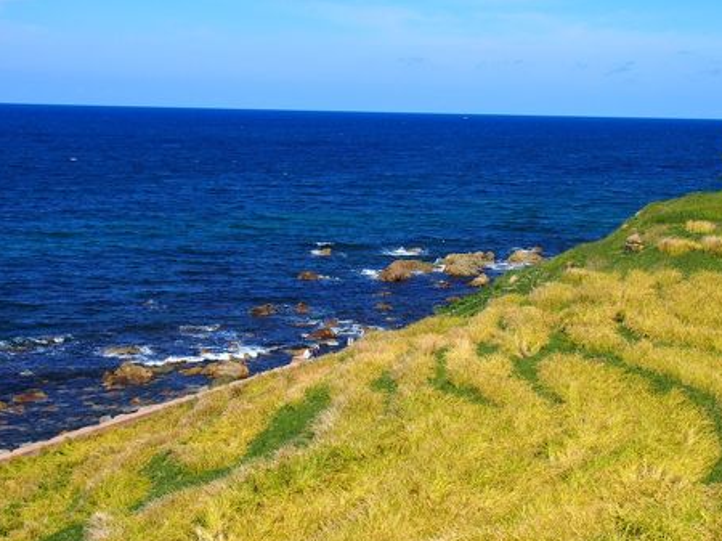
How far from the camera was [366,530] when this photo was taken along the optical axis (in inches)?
871

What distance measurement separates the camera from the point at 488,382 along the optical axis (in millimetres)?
32176

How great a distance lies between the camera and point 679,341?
3489 cm

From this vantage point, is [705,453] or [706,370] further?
[706,370]

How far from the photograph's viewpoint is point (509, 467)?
2537 centimetres

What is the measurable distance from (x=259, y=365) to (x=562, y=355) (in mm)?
23114

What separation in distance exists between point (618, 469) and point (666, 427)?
3.74 m

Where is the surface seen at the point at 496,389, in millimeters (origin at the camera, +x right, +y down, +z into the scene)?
(4568, 4004, 31626)

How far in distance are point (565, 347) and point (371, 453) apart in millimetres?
11970

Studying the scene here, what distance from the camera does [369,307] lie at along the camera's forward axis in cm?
6702

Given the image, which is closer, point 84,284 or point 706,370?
point 706,370

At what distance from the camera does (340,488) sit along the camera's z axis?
1009 inches

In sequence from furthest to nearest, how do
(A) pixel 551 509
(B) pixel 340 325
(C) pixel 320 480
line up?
1. (B) pixel 340 325
2. (C) pixel 320 480
3. (A) pixel 551 509

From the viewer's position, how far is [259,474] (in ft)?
87.6

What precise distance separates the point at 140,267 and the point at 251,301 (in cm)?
1487

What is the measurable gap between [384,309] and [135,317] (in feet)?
55.1

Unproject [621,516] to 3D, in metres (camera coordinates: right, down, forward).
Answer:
(5.76, 5.42, 20.47)

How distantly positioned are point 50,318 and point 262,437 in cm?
3600

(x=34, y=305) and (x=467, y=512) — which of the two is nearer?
(x=467, y=512)

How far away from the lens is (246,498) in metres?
25.4

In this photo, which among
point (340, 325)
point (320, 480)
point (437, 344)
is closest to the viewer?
point (320, 480)

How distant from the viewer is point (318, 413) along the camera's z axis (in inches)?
1280

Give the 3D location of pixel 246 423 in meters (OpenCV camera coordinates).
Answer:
(-3.96, 5.28, 32.91)
